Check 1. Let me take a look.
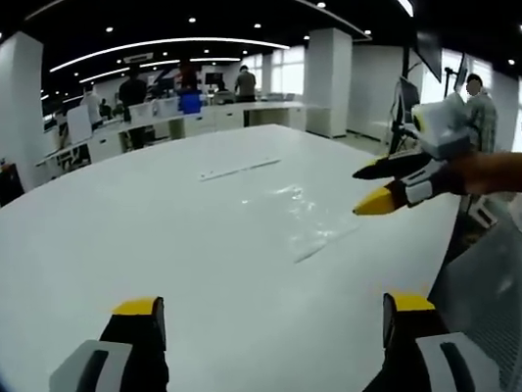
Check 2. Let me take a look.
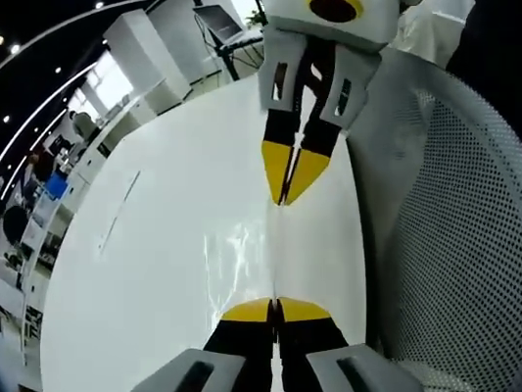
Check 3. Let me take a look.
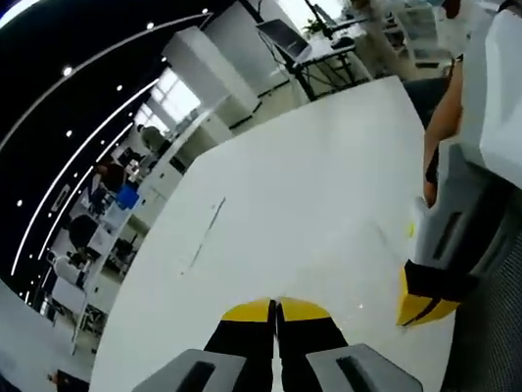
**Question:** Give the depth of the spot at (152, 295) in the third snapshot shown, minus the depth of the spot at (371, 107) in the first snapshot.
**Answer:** -3.78 metres

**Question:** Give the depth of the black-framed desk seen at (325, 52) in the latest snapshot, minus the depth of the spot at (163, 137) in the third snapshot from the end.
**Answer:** -3.50 metres

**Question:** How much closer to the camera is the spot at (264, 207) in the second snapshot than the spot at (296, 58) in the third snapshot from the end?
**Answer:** 4.91 metres

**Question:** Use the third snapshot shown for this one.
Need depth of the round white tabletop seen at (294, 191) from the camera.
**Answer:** 0.46 metres

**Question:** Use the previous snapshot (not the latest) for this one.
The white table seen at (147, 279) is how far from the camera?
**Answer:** 0.30 metres

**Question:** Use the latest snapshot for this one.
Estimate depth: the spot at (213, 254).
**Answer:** 0.50 metres

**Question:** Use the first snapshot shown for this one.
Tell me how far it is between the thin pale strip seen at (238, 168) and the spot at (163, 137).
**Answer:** 4.24 metres

